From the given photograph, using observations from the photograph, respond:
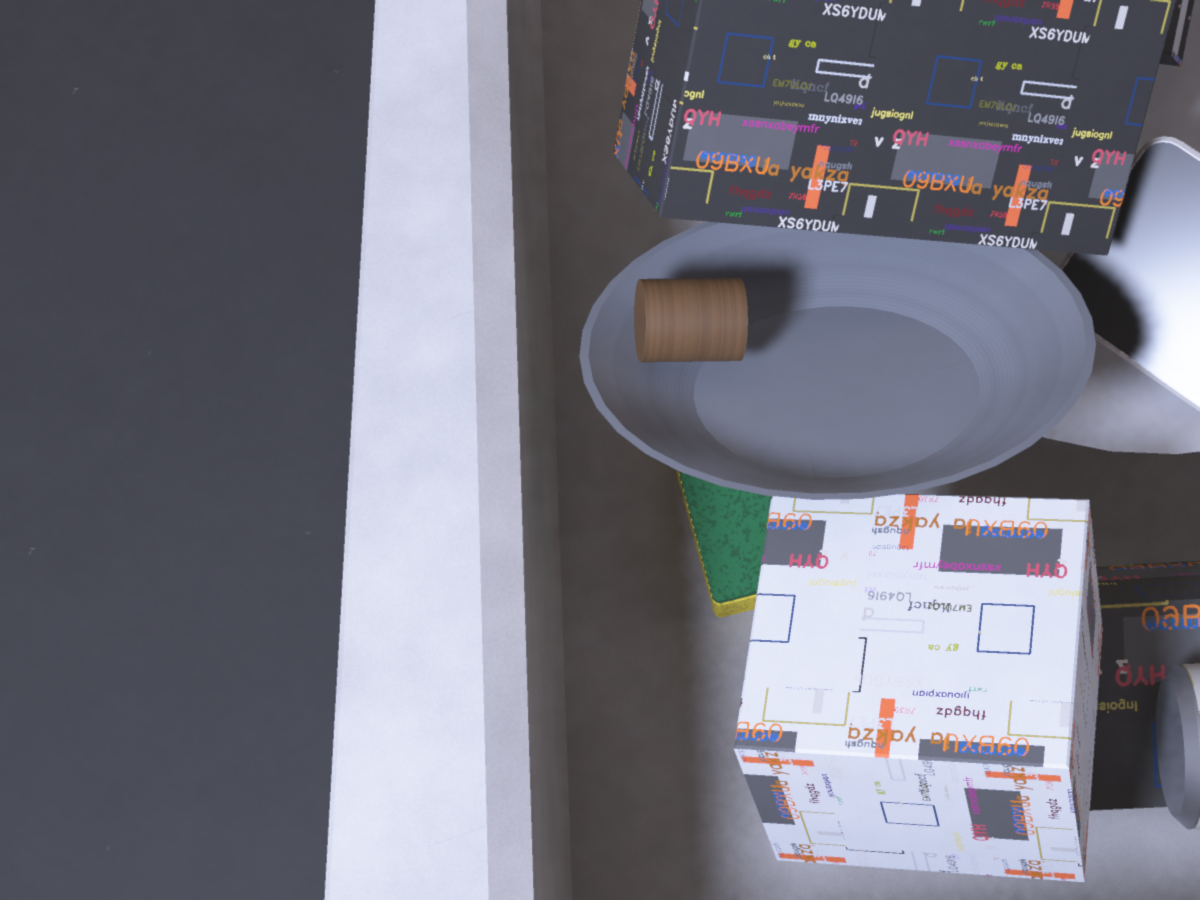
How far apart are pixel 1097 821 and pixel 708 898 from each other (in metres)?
0.14

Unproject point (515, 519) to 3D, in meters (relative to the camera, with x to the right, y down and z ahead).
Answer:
(-0.026, 0.022, 0.789)

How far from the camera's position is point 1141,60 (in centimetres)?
83.8

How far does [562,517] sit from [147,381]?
91.4 cm

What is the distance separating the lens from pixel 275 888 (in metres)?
1.70

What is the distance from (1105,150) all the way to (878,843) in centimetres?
24.6

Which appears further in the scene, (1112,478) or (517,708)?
(1112,478)

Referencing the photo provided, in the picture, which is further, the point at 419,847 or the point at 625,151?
the point at 419,847

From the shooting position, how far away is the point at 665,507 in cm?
96.1

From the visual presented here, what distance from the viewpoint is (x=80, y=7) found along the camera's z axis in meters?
1.91

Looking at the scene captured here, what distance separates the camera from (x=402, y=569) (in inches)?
37.92

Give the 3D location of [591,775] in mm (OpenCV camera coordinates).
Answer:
(-3, 120, 931)

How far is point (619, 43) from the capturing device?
1021 mm

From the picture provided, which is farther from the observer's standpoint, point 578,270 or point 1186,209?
point 578,270

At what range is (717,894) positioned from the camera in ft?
3.00

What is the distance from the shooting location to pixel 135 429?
5.932 ft

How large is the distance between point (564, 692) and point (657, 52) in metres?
0.25

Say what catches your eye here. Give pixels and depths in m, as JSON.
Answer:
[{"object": "plate", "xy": [847, 361], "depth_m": 0.855}, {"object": "cylinder", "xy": [690, 320], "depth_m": 0.828}]
